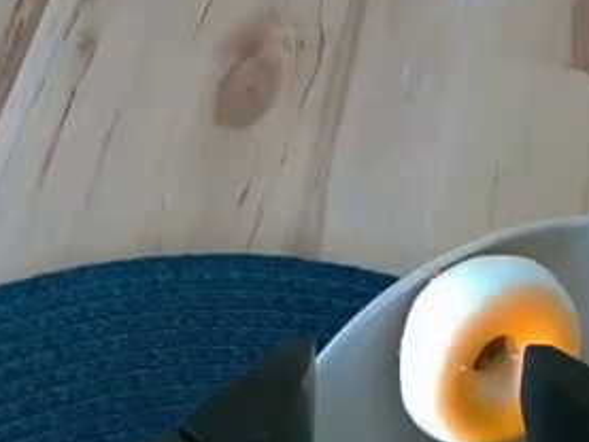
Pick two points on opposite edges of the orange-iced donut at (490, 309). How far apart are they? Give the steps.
Actual size ≈ 5.0 cm
Opposite edges: (426, 429), (538, 264)
Size in the image = √((538 - 426)² + (429 - 264)²) = 199 px
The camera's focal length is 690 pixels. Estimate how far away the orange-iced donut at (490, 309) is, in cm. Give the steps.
Depth = focal length · actual size / size in the image = 690 · 5.0 / 199 = 17.3 cm
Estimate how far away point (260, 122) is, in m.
0.215
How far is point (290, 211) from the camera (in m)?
0.210
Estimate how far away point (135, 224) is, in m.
0.201
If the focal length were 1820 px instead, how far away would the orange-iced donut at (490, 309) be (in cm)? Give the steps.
Depth = focal length · actual size / size in the image = 1820 · 5.0 / 199 = 45.7 cm
